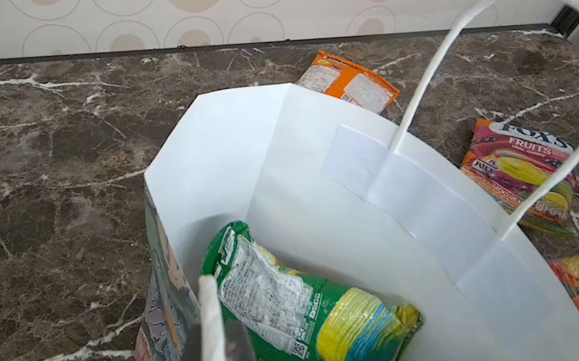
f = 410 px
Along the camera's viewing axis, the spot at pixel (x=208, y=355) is 3 inches out.
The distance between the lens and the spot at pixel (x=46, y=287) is 16 inches.
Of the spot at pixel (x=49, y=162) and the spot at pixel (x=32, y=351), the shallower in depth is the spot at pixel (x=32, y=351).
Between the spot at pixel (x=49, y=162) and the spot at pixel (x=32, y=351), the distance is 8 inches.
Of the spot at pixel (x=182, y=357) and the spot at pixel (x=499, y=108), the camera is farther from the spot at pixel (x=499, y=108).
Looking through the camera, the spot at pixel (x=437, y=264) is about 10 inches away.
